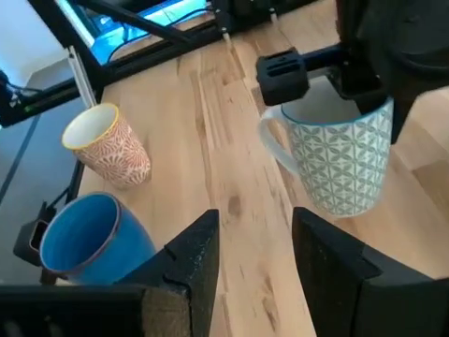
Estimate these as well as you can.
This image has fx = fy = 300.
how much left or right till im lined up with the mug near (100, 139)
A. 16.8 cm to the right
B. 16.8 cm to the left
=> B
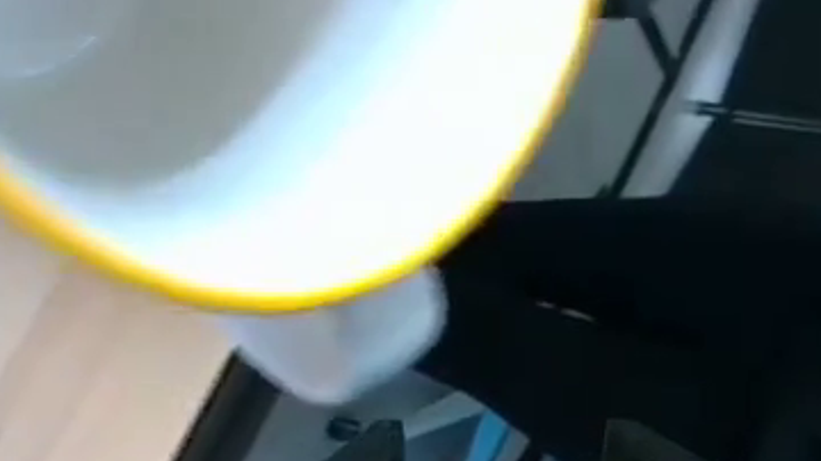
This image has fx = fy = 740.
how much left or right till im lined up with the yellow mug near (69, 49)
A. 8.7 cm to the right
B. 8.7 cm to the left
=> B
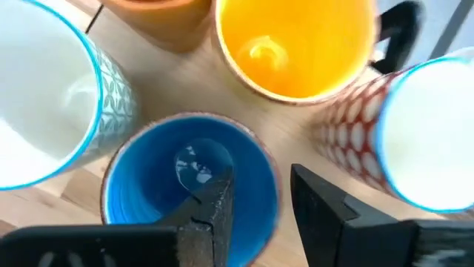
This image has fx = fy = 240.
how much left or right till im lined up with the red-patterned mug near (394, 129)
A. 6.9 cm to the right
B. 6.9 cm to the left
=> A
